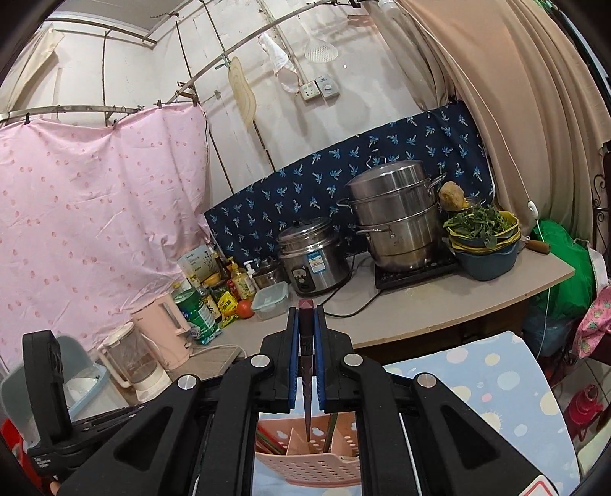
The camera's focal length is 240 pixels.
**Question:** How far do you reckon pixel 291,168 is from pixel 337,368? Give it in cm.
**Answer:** 104.7 centimetres.

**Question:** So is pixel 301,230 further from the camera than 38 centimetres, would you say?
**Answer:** Yep.

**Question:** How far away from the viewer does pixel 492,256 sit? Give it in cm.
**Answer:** 47.3 centimetres.

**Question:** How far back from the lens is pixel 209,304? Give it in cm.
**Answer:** 97.1 centimetres.

